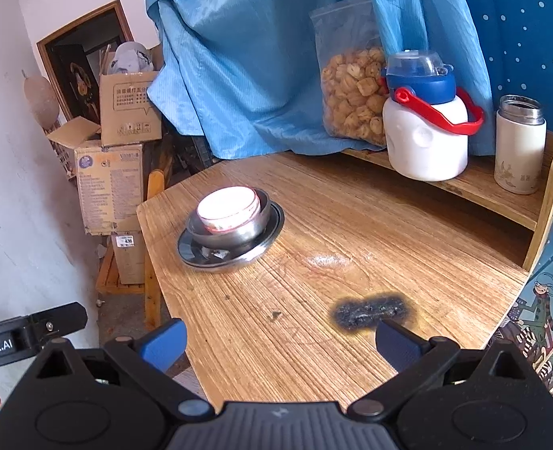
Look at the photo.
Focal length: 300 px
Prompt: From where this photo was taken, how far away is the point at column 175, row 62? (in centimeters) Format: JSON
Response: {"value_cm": 60}

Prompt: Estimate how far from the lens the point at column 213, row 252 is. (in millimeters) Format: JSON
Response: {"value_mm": 380}

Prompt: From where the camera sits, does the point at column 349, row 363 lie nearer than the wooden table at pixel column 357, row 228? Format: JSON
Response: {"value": true}

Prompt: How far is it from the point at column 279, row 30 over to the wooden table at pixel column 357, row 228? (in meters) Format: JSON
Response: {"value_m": 0.39}

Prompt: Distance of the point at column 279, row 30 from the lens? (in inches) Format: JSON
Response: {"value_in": 18}

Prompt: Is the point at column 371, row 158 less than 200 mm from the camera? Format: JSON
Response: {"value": false}

